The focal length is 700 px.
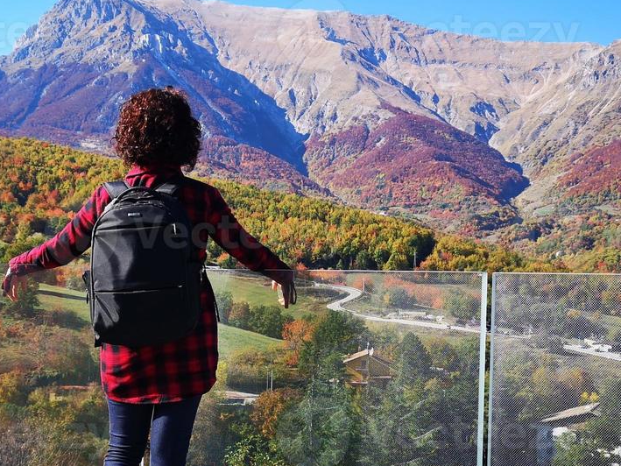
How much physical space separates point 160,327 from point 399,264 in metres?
31.6

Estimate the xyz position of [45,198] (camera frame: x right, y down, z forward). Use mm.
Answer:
(-12981, -1675, 34353)

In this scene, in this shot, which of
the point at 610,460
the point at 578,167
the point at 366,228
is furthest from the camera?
the point at 578,167

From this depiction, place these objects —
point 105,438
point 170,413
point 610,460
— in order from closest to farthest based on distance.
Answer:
point 610,460 → point 170,413 → point 105,438

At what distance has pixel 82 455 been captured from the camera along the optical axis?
2413 millimetres

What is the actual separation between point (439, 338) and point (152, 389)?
757 mm

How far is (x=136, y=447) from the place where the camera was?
187cm

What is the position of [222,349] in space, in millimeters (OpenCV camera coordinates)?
(-309, 409, 2449)

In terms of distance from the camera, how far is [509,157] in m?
79.0

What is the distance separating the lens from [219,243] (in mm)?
1855

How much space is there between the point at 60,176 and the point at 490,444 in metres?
37.2

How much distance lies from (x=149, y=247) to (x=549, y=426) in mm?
1031

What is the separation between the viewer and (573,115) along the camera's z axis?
79.4 metres

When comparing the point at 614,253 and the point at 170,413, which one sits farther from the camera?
the point at 614,253

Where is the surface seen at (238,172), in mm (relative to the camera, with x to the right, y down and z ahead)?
(-6443, -5392, 62887)

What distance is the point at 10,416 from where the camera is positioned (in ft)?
7.39

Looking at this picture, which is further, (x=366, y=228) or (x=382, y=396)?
(x=366, y=228)

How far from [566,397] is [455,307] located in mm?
341

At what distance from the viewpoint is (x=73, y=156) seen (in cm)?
4021

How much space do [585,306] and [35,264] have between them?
1.48 m

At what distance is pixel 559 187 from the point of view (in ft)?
204

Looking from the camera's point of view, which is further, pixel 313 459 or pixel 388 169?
pixel 388 169

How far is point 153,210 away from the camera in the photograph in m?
1.73
